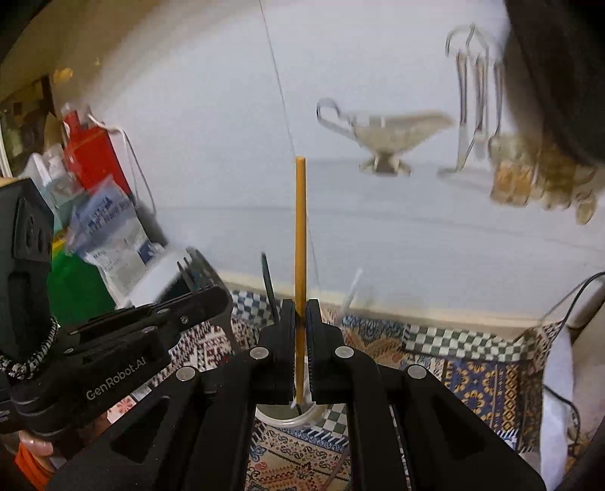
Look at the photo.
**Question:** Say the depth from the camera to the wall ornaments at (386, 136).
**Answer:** Maybe 18.8 cm.

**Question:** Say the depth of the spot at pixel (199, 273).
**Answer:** Maybe 47.2 cm.

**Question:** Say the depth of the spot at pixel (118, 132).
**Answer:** Maybe 31.4 cm.

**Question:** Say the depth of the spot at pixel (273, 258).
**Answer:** Maybe 36.9 cm.

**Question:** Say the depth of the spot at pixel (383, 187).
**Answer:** Maybe 22.3 cm.

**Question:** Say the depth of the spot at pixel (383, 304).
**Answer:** Maybe 33.3 cm.

